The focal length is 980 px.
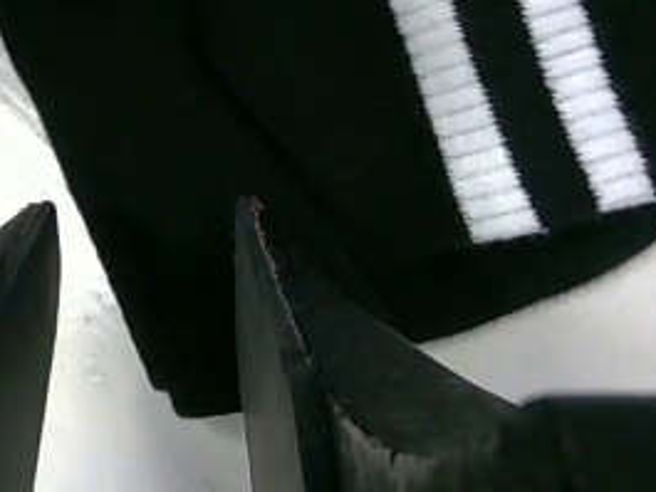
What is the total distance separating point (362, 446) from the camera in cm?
6.5

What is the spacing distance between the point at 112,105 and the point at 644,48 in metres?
0.088

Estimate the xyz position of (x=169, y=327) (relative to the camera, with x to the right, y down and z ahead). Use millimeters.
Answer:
(-28, 14, 175)

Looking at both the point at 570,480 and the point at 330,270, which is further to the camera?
the point at 330,270

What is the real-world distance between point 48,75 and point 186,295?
4.7 cm

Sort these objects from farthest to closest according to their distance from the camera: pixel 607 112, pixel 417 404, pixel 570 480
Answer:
1. pixel 607 112
2. pixel 417 404
3. pixel 570 480

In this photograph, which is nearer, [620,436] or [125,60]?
[620,436]

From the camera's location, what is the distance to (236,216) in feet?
0.516

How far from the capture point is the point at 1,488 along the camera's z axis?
0.111 meters

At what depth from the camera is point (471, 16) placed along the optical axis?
0.158m

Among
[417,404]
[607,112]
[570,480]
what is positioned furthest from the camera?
[607,112]

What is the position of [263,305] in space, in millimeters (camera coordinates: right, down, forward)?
(-7, 6, 109)

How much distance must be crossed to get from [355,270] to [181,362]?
1.40 inches

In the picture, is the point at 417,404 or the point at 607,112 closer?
the point at 417,404

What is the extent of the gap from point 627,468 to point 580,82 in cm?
12.9

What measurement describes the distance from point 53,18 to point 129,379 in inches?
2.67

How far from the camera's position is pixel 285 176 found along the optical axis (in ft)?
0.549

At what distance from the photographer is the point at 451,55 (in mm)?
159

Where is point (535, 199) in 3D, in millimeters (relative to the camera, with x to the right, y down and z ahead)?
(32, -8, 160)

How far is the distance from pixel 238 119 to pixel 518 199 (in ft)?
0.156

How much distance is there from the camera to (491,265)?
0.565 ft

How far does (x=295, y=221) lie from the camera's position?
168 mm

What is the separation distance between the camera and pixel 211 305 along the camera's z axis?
0.569 ft
